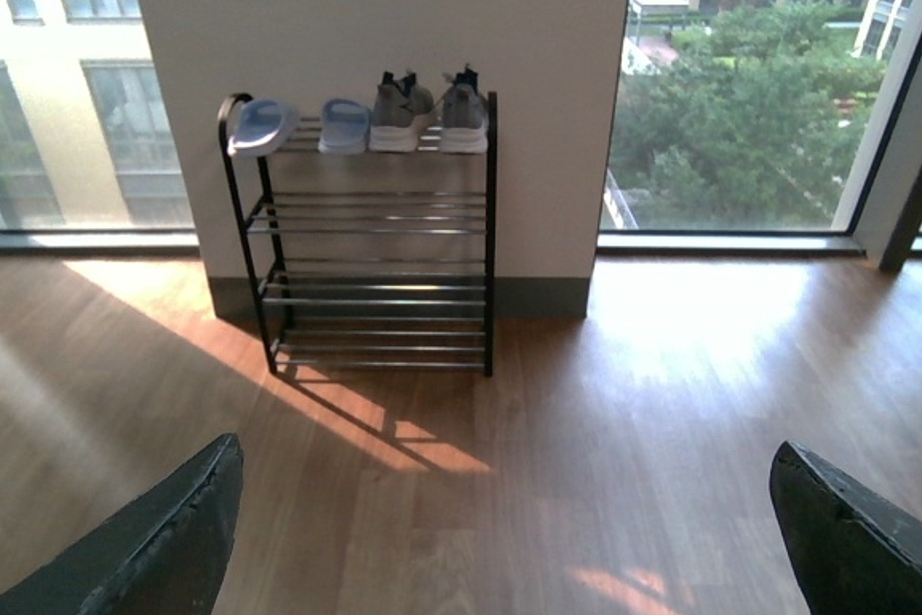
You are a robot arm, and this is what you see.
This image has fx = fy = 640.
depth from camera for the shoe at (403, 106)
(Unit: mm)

1125 mm.

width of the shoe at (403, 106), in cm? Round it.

11 cm.

